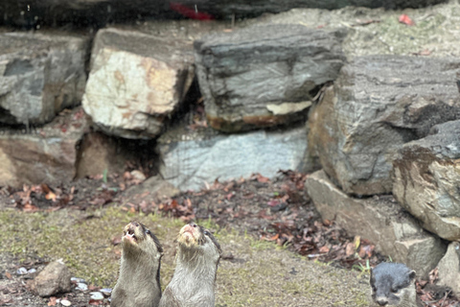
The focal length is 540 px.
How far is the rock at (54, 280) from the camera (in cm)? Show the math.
Edges: (52, 261), (52, 295)
Physical size ≈ 26.9 cm
Size in the image = 295 - 261 = 34 px
Distance = focal length * physical size / size in the image = 540 * 26.9 / 34 = 427.2 cm
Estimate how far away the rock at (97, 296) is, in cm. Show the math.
Edges: (89, 296), (103, 295)
Physical size ≈ 11.1 cm
Size in the image = sqrt((103 - 89)^2 + (296 - 295)^2) = 14 px
Distance = focal length * physical size / size in the image = 540 * 11.1 / 14 = 428.1 cm
